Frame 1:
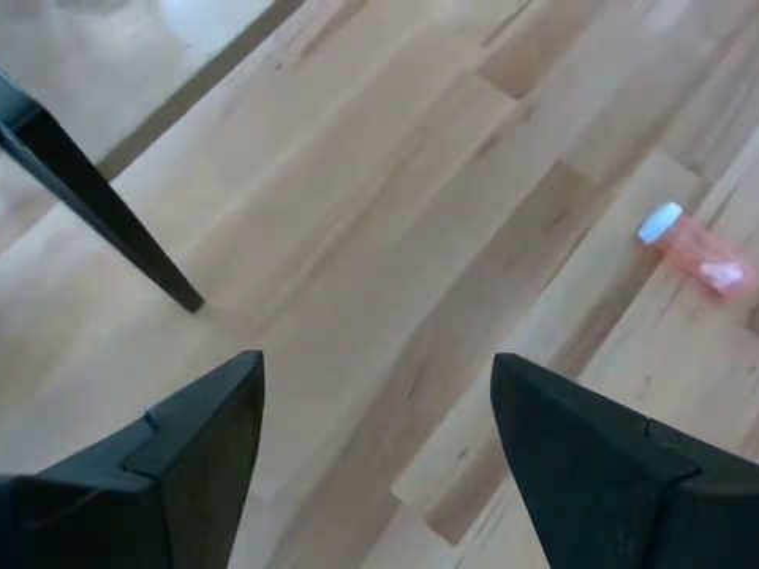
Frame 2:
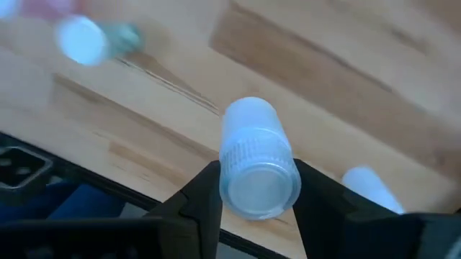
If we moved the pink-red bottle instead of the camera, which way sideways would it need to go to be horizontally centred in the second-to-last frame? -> left
